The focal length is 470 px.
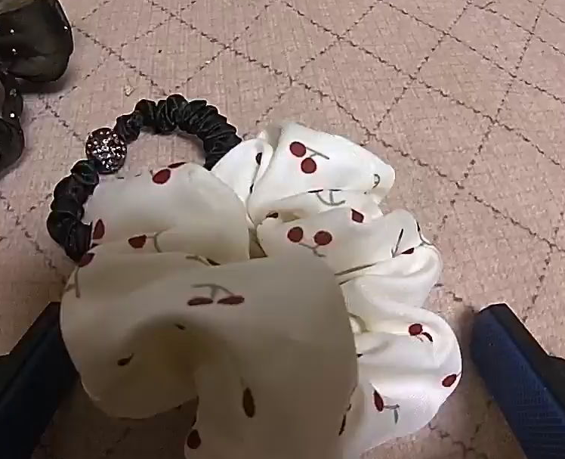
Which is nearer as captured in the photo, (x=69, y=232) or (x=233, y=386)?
(x=233, y=386)

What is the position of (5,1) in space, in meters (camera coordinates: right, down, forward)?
(-0.088, -0.069, 0.114)

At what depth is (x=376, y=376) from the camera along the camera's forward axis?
81mm

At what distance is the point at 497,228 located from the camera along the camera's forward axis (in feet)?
0.423

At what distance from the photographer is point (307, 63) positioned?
0.538 ft

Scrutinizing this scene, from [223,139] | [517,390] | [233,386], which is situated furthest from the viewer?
[223,139]

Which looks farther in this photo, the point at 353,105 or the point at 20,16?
the point at 353,105

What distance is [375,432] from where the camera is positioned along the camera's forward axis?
3.08 inches

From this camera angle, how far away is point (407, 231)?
0.325ft

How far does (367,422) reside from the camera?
2.96 inches

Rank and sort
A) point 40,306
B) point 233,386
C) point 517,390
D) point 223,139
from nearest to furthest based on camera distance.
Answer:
point 233,386
point 517,390
point 40,306
point 223,139

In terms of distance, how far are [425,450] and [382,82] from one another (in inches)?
4.84

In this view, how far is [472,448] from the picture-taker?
3.83 inches

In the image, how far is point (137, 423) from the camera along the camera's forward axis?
100mm

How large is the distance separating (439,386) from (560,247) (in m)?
0.067

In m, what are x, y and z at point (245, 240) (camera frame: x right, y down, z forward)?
(-0.007, 0.002, 0.088)

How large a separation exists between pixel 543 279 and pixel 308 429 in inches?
3.67

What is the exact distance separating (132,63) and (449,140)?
0.394 ft

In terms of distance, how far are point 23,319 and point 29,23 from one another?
0.301ft

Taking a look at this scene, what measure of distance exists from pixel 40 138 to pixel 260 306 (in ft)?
0.399

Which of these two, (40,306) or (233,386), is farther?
(40,306)

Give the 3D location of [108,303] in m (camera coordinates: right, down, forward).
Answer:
(-0.028, 0.012, 0.071)

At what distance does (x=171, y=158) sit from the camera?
0.141m
